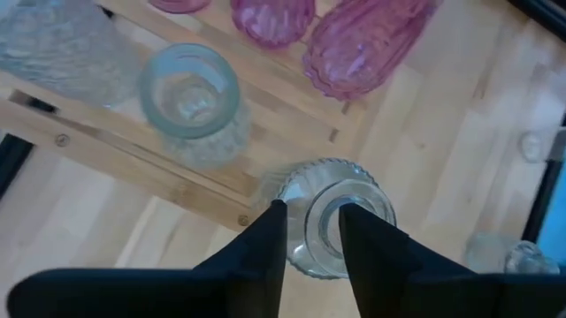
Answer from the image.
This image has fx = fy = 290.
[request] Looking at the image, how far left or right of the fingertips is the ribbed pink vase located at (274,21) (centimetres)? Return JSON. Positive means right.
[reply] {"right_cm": -1.8}
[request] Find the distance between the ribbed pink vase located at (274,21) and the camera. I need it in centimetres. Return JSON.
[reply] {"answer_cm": 18.7}
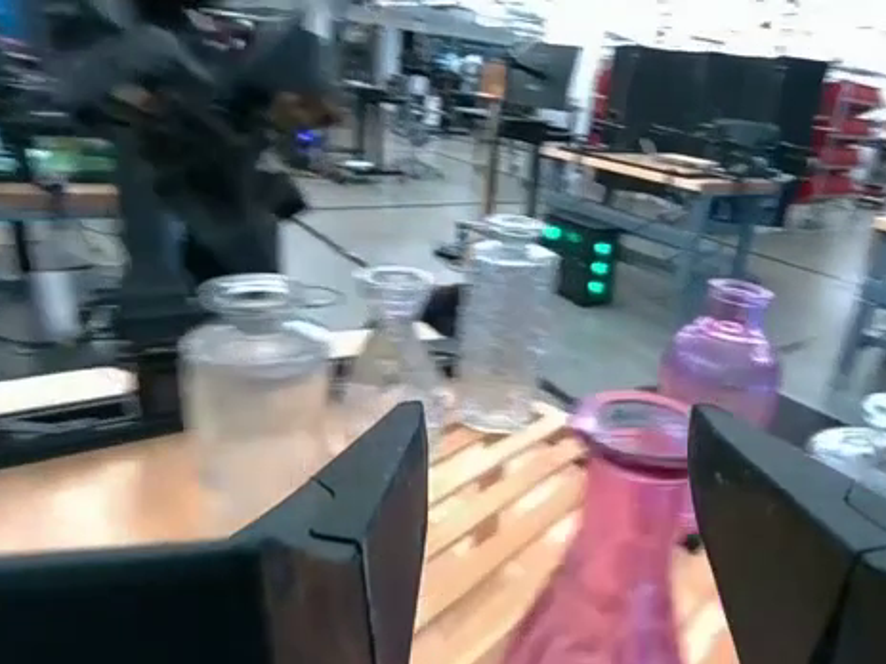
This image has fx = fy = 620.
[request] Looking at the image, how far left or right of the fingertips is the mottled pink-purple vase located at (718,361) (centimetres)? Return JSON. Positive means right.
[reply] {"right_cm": 10.2}
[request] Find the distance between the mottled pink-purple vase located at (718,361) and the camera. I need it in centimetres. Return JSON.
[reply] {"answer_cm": 32.3}
